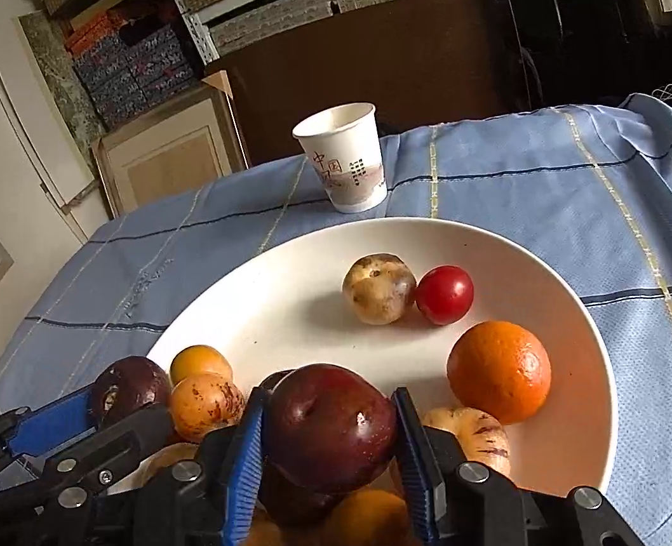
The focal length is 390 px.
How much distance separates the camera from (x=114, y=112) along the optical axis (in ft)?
4.310

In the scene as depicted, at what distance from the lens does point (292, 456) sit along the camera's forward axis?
100 millimetres

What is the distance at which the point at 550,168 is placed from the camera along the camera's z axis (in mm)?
310

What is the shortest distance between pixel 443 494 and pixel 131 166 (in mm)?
1499

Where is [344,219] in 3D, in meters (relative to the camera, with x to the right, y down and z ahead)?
(0.008, -0.048, 0.348)

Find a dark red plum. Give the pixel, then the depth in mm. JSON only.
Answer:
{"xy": [331, 426], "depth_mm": 102}

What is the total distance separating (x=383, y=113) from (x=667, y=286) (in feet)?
3.349

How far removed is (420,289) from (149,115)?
4.344 feet

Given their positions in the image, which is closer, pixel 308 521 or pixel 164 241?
pixel 308 521

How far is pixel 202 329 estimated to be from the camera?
248 mm

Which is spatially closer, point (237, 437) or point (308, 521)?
point (237, 437)

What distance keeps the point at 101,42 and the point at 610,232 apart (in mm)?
1661

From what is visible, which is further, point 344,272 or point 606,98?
point 606,98

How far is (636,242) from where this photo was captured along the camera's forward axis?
21.4cm

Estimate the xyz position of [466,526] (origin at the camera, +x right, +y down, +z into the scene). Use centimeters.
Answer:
(2.7, 5.2, 6.5)

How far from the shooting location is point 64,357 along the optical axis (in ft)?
1.078

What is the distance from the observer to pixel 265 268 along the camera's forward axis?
0.877 feet

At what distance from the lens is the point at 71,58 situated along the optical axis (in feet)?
3.828
